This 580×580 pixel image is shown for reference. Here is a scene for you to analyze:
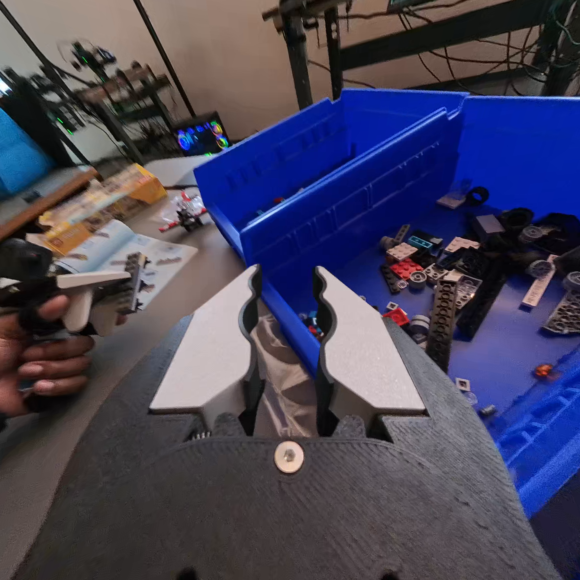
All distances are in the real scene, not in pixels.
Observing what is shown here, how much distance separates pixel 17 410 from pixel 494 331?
452 mm

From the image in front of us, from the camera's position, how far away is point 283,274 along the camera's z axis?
25.6 centimetres

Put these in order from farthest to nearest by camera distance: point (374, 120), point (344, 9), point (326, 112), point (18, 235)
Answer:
point (344, 9)
point (18, 235)
point (326, 112)
point (374, 120)

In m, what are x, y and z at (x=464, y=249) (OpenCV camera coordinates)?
(0.177, -0.041, 0.247)

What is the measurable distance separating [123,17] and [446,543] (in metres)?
4.09

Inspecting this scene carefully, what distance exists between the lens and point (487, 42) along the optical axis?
145.6 cm

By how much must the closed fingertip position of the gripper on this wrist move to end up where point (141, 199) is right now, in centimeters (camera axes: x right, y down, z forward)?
(-34.5, -19.7, 41.6)

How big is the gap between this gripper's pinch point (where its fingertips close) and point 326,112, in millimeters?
375

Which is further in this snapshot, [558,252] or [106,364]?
[106,364]

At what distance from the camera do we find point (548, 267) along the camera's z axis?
0.669 ft

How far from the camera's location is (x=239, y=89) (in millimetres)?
2554

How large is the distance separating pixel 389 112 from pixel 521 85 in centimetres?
165.1

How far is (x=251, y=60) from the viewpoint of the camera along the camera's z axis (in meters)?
2.31

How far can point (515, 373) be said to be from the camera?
0.586ft

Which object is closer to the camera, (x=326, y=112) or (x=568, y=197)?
(x=568, y=197)

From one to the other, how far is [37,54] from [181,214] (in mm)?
2858

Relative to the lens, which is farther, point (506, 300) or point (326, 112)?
point (326, 112)

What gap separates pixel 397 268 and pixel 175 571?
0.891 feet

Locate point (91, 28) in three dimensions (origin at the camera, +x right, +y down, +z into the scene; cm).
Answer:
(-219.7, -288.7, 268.7)

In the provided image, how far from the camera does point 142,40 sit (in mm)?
2567

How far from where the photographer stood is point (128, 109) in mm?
2560

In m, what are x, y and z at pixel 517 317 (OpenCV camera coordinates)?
(0.188, 0.023, 0.202)

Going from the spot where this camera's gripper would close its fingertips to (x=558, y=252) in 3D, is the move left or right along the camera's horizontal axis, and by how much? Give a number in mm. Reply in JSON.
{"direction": "right", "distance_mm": 239}

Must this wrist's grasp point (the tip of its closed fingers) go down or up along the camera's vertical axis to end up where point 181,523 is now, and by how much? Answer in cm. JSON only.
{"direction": "down", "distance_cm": 5.5}

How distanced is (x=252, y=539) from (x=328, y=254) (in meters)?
0.25

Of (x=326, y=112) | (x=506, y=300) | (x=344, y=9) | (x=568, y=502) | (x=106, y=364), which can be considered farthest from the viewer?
(x=344, y=9)

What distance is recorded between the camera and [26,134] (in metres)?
1.15
